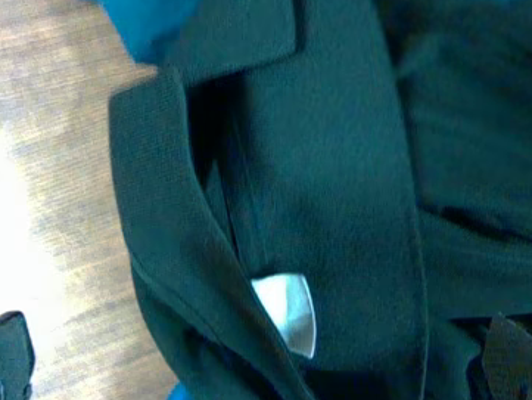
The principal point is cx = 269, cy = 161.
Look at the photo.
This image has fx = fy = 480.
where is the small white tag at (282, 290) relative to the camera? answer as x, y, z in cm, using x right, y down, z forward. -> (0.5, 4.4, 16.6)
